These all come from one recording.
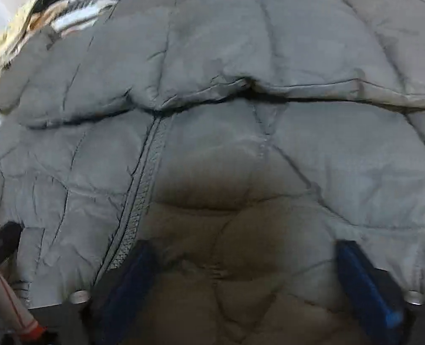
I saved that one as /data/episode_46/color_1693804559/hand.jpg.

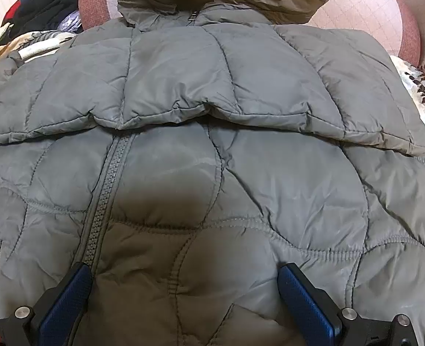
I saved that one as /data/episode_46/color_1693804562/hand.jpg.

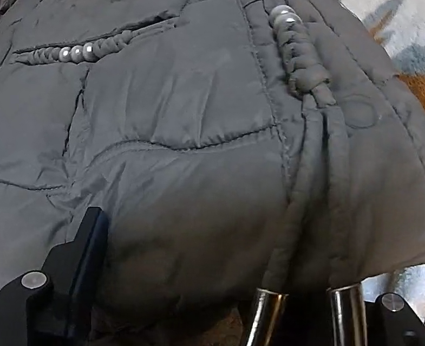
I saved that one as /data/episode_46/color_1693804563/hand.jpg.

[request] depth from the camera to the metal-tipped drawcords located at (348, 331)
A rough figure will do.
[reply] 62 millimeters
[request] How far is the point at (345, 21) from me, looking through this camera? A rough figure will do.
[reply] 122 millimeters
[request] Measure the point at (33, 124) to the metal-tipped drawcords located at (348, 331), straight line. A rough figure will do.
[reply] 158 millimeters
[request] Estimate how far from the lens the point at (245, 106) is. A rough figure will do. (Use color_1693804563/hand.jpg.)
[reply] 107 millimeters
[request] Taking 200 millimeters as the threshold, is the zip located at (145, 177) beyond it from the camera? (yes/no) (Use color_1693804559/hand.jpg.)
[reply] no
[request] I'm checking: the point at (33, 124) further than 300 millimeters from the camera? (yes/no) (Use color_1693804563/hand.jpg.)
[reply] no
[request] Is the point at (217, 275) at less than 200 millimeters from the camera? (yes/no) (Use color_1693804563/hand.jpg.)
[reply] yes
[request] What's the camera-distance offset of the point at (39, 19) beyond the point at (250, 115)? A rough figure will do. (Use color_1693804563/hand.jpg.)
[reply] 124 millimeters
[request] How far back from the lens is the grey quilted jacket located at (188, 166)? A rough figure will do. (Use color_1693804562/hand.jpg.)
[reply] 122 millimeters
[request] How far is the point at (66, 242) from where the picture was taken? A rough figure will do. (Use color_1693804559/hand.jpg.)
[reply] 128 millimeters
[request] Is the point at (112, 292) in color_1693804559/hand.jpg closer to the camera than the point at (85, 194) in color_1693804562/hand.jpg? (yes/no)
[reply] yes
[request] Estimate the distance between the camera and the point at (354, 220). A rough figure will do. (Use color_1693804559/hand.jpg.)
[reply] 96 millimeters
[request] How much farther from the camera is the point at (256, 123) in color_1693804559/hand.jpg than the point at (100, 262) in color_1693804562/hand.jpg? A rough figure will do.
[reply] 45 millimeters
